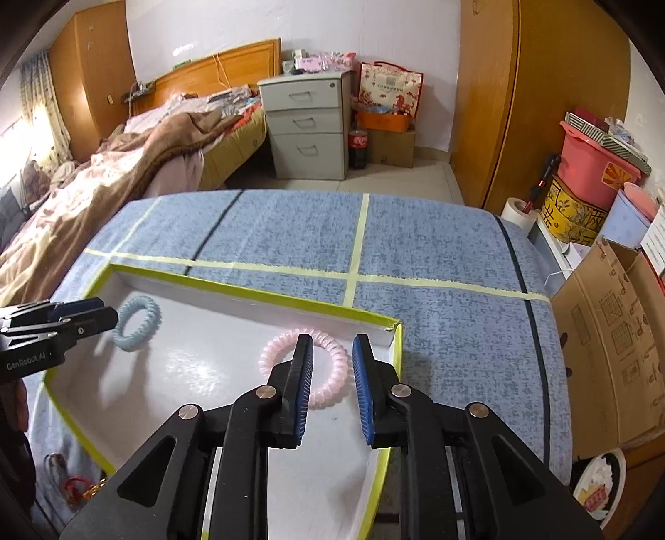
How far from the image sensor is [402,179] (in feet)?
4.242

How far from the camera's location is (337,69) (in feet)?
3.338

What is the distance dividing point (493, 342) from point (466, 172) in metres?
1.145

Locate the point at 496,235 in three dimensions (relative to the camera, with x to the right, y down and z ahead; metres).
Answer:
(0.173, -0.045, 0.225)

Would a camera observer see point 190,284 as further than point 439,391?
Yes

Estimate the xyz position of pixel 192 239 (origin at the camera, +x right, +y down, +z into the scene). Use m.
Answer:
(-0.152, -0.044, 0.249)

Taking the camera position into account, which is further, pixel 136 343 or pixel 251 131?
pixel 251 131

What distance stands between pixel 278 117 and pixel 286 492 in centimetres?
133.0

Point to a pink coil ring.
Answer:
[270, 357]

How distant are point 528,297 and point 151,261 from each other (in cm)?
37.9

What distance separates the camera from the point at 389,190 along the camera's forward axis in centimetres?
121.5

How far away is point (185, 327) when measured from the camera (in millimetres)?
176

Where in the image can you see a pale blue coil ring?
(154, 320)

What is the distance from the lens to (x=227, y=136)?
2.945ft

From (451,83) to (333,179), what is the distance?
37.95 inches

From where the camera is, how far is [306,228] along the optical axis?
24.1 centimetres

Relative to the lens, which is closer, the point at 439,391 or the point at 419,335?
the point at 439,391

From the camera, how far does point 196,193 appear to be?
0.318 metres

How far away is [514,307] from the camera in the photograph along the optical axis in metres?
0.172
